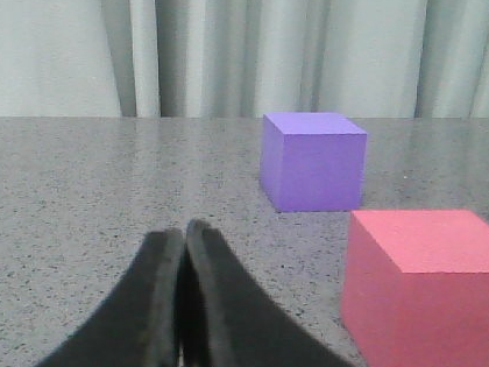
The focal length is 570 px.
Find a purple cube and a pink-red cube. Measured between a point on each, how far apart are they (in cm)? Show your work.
Purple cube: pixel (311, 162), depth ≈ 40.8 cm
Pink-red cube: pixel (443, 296), depth ≈ 22.7 cm
Difference across the image ≈ 4.5 cm
Depth difference = 40.8 - 22.7 = 18.1 cm
Straight-line distance = √(difference across the image² + depth difference²) = √(4.5² + 18.1²) = 18.7 cm
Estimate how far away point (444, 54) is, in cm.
68.7
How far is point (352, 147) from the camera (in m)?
0.407
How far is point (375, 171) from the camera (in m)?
0.506
